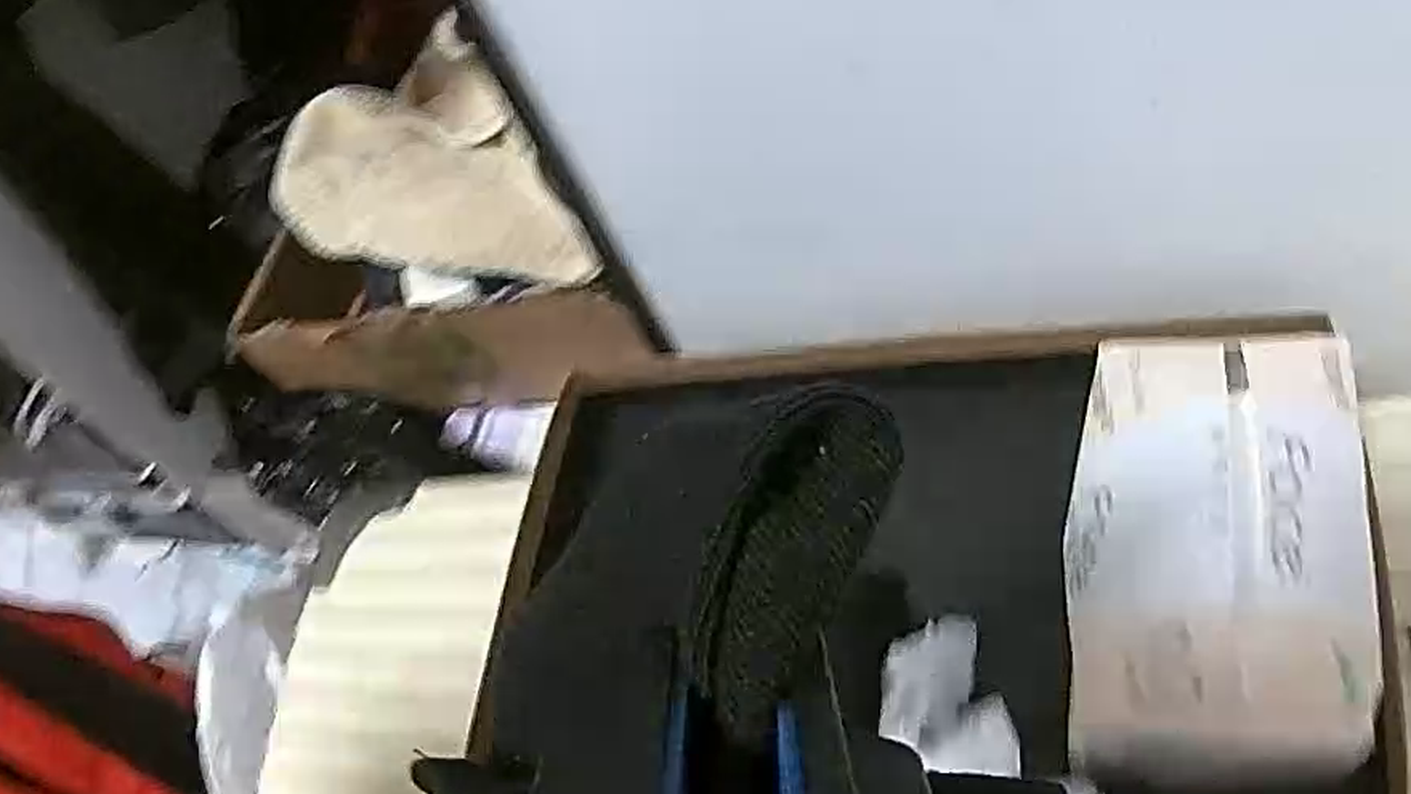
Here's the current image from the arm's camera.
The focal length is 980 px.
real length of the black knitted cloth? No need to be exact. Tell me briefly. 4 cm or so.
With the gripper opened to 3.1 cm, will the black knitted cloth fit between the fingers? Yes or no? Yes
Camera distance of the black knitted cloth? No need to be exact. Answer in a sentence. It's about 11 cm away.
